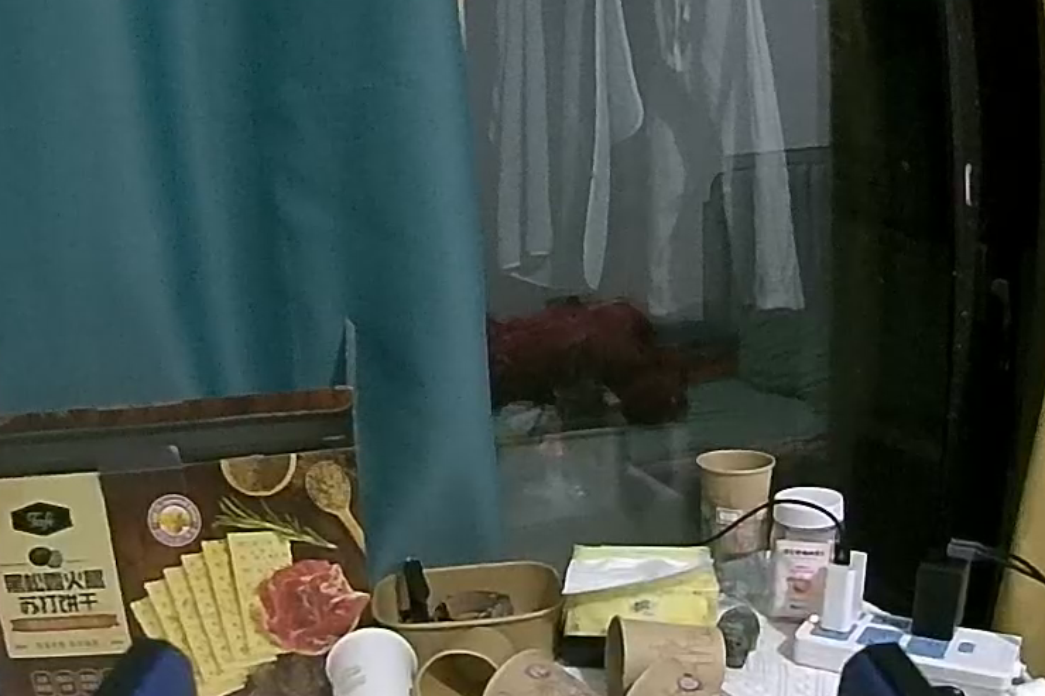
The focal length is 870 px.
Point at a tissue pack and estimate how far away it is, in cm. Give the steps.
Pixel: (641, 583)
Opposite edges: (564, 591), (718, 591)
Size in pixels = 718 − 564 = 154 px
Actual size ≈ 12.8 cm
Depth = focal length × actual size ÷ size in pixels = 870 × 12.8 ÷ 154 = 72.3 cm
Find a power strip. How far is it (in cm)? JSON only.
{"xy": [966, 661], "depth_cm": 60.8}
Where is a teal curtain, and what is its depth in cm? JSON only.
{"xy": [6, 26], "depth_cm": 60.3}
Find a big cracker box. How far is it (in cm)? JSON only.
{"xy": [175, 562], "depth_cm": 63.2}
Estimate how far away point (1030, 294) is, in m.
1.04
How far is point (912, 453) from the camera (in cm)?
123.6
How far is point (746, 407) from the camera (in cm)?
142.1
